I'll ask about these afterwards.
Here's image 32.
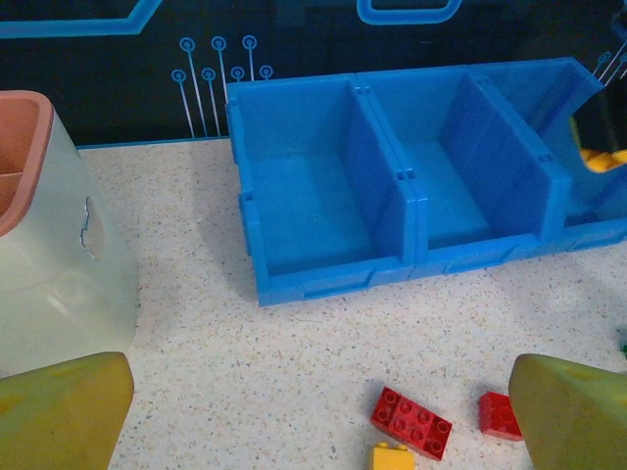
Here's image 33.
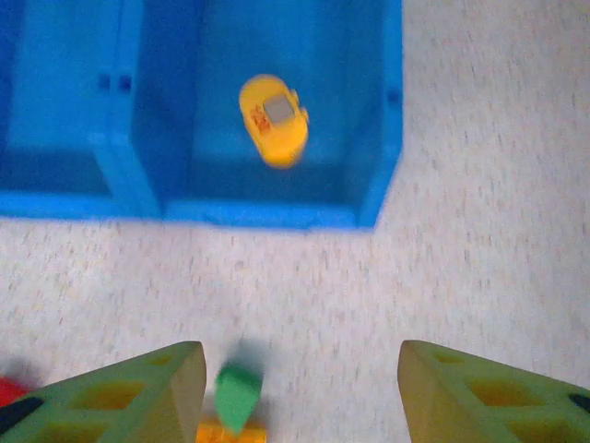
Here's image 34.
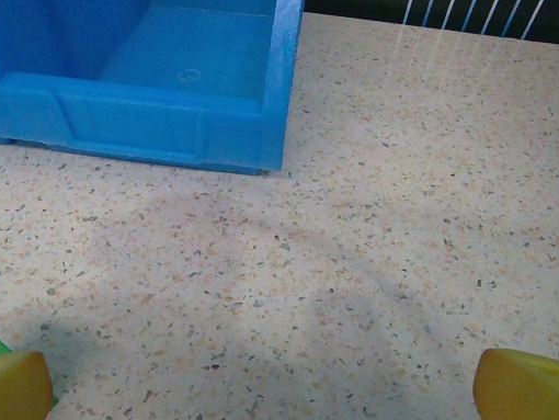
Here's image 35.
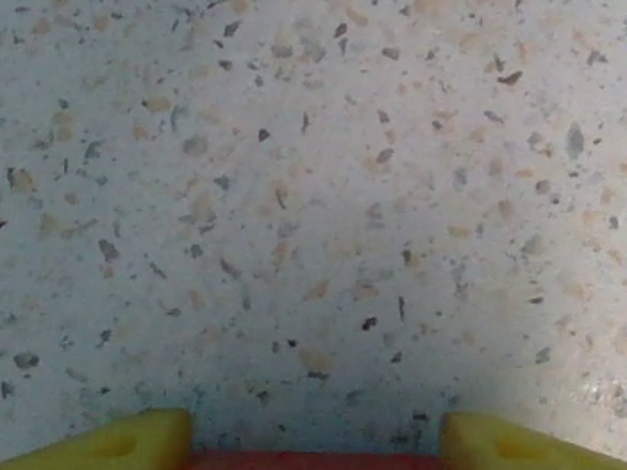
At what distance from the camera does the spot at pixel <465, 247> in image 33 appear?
The depth of the spot at pixel <465, 247> in image 33 is 29.6 cm.
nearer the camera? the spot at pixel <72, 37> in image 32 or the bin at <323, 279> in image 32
Weighing the spot at pixel <72, 37> in image 32 against the bin at <323, 279> in image 32 for camera distance, the nearer is the bin at <323, 279> in image 32.
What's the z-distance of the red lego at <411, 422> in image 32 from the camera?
The depth of the red lego at <411, 422> in image 32 is 32.0 cm.
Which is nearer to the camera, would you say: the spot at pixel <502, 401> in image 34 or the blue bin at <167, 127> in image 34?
The spot at pixel <502, 401> in image 34 and the blue bin at <167, 127> in image 34 differ in depth, and the closer of them is the spot at pixel <502, 401> in image 34.
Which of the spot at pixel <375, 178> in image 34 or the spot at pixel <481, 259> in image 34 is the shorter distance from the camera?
Of the two, the spot at pixel <375, 178> in image 34 and the spot at pixel <481, 259> in image 34, the one nearest the camera is the spot at pixel <481, 259> in image 34.
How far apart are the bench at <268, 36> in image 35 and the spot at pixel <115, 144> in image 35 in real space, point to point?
The vector from the bench at <268, 36> in image 35 to the spot at pixel <115, 144> in image 35 has a length of 2.7 cm.
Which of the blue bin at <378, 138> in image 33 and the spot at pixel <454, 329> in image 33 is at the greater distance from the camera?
Given the blue bin at <378, 138> in image 33 and the spot at pixel <454, 329> in image 33, the farther one from the lens is the spot at pixel <454, 329> in image 33.
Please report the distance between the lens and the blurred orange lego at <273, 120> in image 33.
The estimated depth of the blurred orange lego at <273, 120> in image 33 from the camera is 26.5 cm.
